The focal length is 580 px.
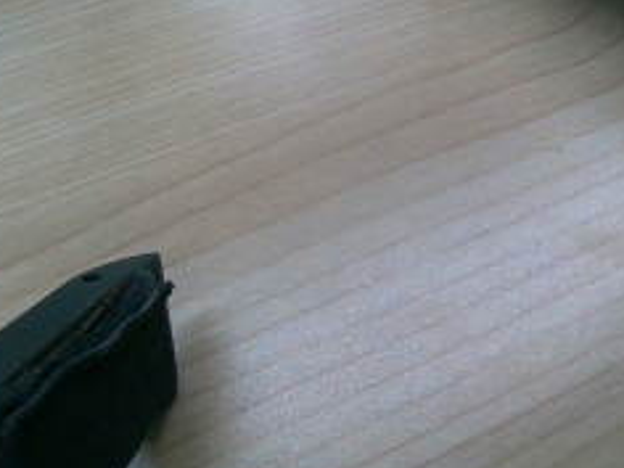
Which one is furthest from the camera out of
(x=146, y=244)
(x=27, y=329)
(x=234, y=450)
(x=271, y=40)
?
(x=271, y=40)

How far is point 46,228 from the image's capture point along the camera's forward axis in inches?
4.60

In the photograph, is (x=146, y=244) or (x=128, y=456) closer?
(x=128, y=456)

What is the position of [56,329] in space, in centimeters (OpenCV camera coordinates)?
(-2.8, 1.1, 6.8)

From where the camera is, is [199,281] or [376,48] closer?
[199,281]

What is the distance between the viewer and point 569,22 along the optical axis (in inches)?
4.92

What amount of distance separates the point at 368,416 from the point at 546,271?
0.041 metres

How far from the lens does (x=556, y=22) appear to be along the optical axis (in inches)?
4.94

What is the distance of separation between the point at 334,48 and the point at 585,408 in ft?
0.296

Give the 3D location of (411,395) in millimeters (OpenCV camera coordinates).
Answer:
(16, 26, 92)

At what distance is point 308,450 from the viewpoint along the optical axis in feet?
0.296

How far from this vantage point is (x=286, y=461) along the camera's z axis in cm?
9.0

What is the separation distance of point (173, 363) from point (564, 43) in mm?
104

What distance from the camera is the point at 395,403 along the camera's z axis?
91mm

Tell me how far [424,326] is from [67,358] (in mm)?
55

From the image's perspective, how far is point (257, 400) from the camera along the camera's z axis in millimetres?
95

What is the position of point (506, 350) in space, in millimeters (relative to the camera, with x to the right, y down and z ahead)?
(33, 20, 93)

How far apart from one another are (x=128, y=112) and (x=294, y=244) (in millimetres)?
49

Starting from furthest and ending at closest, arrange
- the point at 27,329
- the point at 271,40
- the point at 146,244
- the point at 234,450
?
the point at 271,40 → the point at 146,244 → the point at 234,450 → the point at 27,329

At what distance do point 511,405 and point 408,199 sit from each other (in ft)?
0.139

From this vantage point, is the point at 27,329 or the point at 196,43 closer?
the point at 27,329

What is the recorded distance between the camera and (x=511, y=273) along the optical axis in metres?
0.099

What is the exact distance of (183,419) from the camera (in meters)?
0.096
